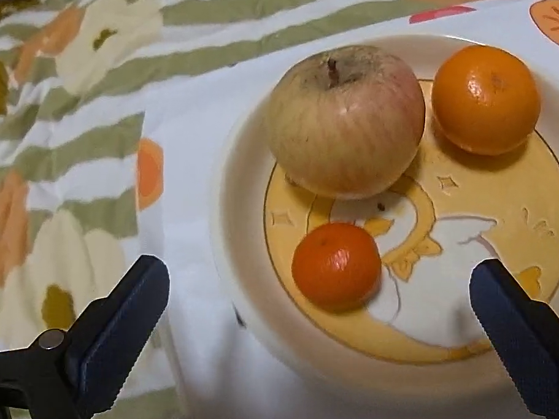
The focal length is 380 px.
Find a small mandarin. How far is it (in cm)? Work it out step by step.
Location: (339, 259)
Endpoints: (306, 297), (369, 234)
Apparent size = sqrt((369 - 306)**2 + (297 - 234)**2) = 89 px
Real size ~ 3.6 cm
Distance from the camera = focal length * real size / apparent size = 380 * 3.6 / 89 = 15.4 cm
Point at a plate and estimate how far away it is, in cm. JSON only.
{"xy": [546, 209], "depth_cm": 16.9}
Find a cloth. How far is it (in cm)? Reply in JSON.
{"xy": [35, 162], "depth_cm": 50.9}
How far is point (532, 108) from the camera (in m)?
0.166
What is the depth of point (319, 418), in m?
0.134
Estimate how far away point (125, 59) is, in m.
0.595
